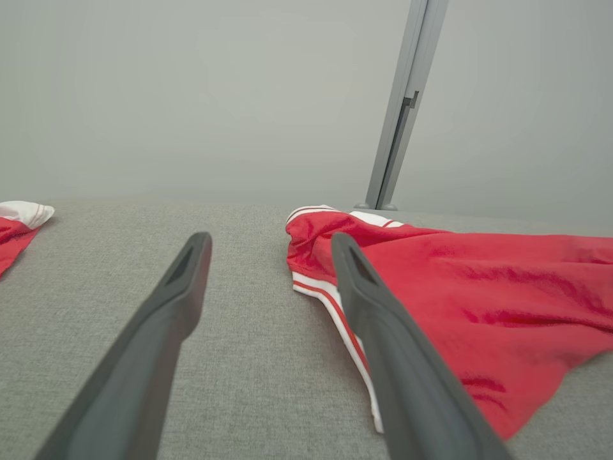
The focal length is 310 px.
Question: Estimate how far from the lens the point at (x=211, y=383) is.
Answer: 20.4 centimeters.

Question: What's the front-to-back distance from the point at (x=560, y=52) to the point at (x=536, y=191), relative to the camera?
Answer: Estimated 16.4 centimeters.

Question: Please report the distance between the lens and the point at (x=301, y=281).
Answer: It's about 28.4 centimeters away.

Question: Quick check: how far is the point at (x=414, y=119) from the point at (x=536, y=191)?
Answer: approx 37.9 centimeters

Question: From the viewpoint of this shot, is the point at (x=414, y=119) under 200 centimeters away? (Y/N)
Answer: Y

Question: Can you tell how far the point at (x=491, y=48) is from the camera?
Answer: About 63.2 centimeters.

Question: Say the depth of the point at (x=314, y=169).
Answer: It's roughly 73.2 centimeters from the lens.

